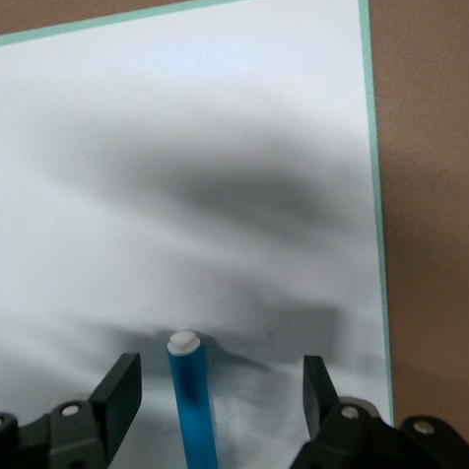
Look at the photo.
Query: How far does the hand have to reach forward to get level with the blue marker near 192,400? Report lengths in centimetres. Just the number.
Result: 1.1
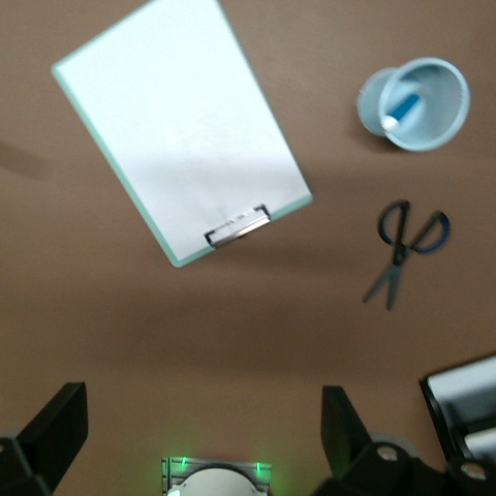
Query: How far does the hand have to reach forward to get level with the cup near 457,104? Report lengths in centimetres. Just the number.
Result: 27.7
